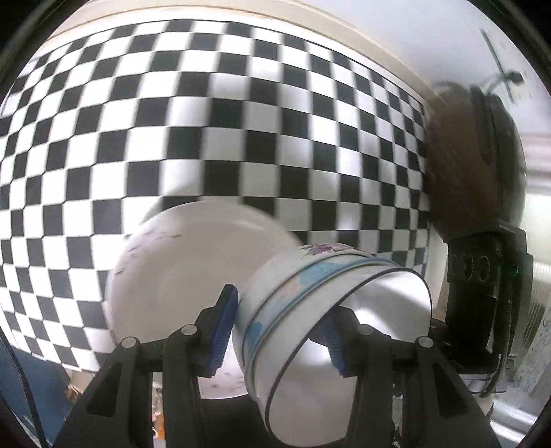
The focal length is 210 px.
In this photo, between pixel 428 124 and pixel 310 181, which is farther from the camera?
pixel 428 124

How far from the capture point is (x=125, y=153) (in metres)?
0.167

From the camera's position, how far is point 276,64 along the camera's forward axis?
213 mm

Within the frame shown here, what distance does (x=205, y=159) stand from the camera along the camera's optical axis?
0.201 meters

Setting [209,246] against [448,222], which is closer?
[209,246]

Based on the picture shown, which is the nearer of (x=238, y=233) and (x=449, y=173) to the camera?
(x=238, y=233)

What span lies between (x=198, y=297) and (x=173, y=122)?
0.187m

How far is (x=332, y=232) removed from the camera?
27.0 cm

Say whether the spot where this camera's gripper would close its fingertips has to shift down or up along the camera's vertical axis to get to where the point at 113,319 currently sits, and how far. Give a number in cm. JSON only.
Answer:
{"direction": "down", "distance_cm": 5.6}

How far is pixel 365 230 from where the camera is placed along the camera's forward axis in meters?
0.293

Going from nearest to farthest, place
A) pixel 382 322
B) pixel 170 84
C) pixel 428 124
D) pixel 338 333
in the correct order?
pixel 338 333
pixel 382 322
pixel 170 84
pixel 428 124

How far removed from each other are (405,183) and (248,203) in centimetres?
28.6

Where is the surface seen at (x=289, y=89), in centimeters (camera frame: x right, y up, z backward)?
(1.6, 18.1, -22.4)

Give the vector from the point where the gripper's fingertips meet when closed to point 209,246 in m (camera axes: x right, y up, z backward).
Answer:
(-0.065, 0.021, -0.070)

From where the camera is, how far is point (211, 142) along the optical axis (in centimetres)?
20.1

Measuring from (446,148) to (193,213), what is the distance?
0.429m

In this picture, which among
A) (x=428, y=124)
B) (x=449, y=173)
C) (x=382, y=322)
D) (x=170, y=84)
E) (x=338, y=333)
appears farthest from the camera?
(x=428, y=124)

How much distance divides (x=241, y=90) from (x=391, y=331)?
278 mm

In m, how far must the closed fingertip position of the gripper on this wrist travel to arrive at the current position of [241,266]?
0.094

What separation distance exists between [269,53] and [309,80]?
0.067m

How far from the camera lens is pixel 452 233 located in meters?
0.320

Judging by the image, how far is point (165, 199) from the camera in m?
0.191

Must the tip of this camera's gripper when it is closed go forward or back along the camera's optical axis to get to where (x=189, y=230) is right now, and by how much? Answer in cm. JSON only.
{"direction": "forward", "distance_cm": 5.6}

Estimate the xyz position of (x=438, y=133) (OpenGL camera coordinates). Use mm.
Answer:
(320, 196, -291)

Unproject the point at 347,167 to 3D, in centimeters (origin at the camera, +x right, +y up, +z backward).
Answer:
(9.8, 8.9, -26.9)

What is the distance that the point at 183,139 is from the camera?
0.621 feet

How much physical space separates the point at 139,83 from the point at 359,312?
0.315m
